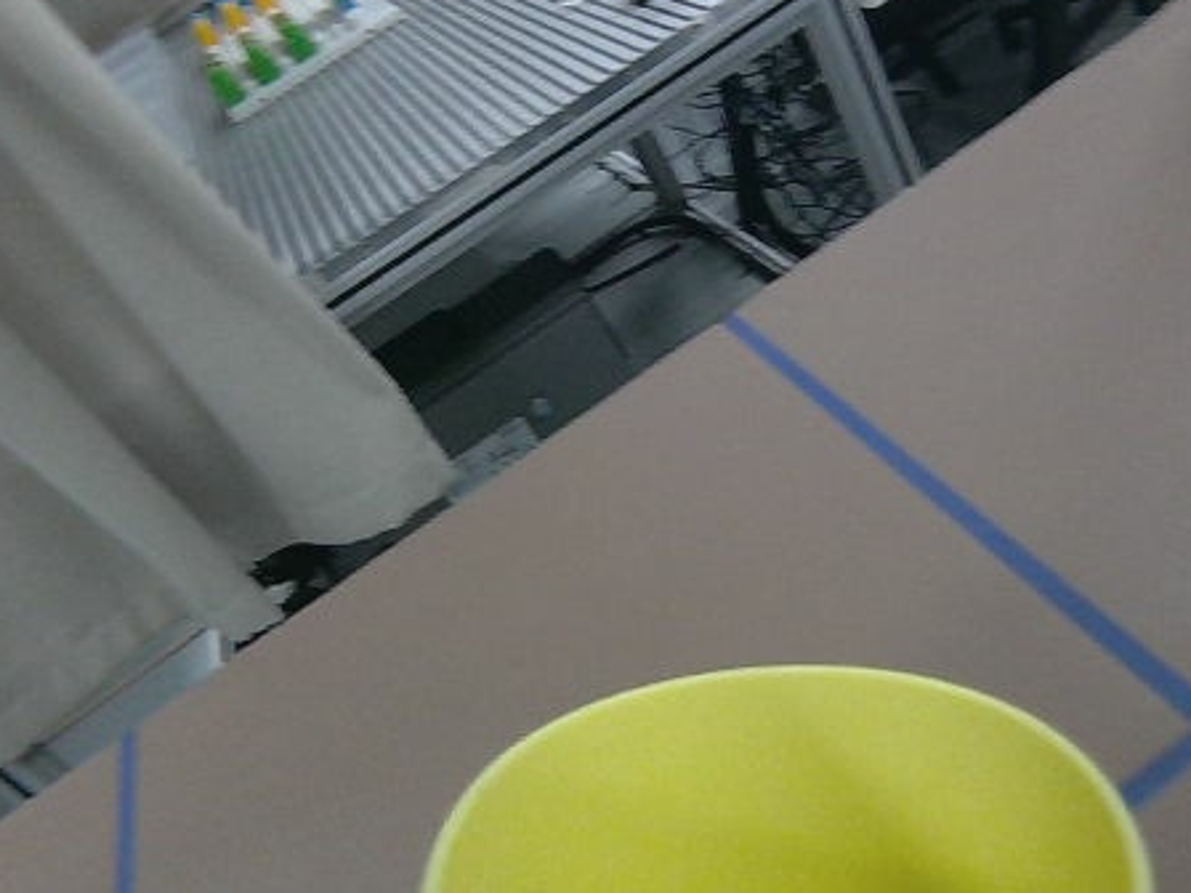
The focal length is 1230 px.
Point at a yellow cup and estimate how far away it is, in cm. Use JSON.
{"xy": [798, 803], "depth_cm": 16.1}
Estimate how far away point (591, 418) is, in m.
0.645
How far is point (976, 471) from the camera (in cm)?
49.7
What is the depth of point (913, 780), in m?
0.155
